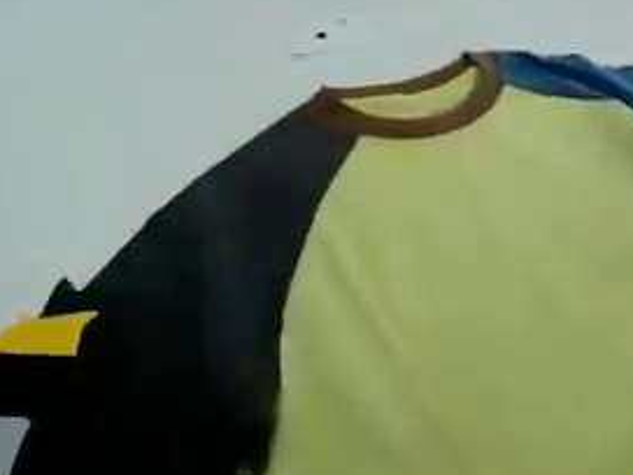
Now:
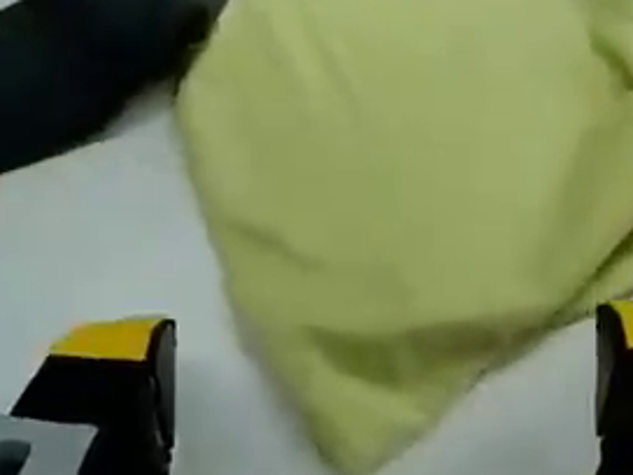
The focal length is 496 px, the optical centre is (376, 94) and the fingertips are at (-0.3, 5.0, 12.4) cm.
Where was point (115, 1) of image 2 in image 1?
[146, 348]
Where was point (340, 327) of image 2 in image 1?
out of view
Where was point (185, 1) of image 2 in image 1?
[232, 349]
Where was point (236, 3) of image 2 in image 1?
[290, 329]
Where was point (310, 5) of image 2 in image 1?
[372, 307]
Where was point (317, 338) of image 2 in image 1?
out of view
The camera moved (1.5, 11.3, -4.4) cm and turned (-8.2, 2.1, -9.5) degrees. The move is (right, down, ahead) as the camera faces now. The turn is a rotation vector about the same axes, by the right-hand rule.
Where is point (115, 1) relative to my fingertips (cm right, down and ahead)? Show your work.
Same point in image 1: (146, 348)
Lens distortion: too large to triangulate
Estimated depth ≈ 22.8 cm
Right of the camera ≈ -13.6 cm
Down from the camera ≈ -4.8 cm
From the fingertips = (right, down, depth) - fingertips = (-13.6, -4.8, 22.8) - (-0.3, 5.0, 12.4) = (-13.3, -9.8, 10.4) cm
Between the fingers? no
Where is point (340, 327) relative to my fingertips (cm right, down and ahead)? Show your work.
Same point in image 1: out of view, so can't triangulate
Estimated depth ≈ 14.3 cm
Right of the camera ≈ -1.1 cm
Down from the camera ≈ 7.3 cm
From the fingertips = (right, down, depth) - fingertips = (-1.1, 7.3, 14.3) - (-0.3, 5.0, 12.4) = (-0.8, 2.3, 1.9) cm
Between the fingers? no
